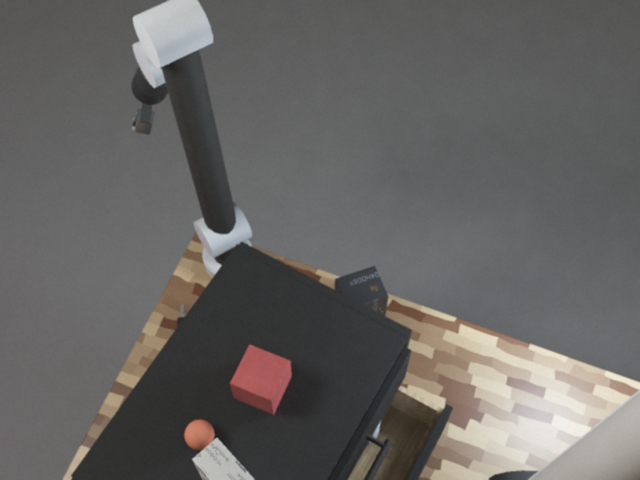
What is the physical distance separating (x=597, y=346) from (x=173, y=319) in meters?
1.295

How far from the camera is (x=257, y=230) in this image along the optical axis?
98.71 inches

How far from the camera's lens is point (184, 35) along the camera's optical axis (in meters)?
1.069

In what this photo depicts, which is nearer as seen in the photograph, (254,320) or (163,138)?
(254,320)

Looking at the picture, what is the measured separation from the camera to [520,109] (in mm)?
2719

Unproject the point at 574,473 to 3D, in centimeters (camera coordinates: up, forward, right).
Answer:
(-26.2, 96.3, 28.6)

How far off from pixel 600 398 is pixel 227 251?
2.256ft

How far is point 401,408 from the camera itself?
1421 millimetres

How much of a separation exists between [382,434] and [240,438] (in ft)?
1.119

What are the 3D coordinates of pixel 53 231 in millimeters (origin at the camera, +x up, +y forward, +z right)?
(25, 2508, -779)

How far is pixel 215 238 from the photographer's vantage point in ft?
4.751

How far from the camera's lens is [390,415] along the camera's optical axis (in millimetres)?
1431

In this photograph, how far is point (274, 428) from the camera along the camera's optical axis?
1.158 metres

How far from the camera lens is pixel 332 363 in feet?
3.947

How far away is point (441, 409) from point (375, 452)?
141 millimetres

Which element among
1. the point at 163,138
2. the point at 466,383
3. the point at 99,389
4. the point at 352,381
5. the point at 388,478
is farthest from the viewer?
the point at 163,138

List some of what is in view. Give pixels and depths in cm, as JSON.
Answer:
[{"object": "ball", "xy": [199, 434], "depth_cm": 111.6}]

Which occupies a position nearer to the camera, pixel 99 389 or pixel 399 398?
pixel 399 398
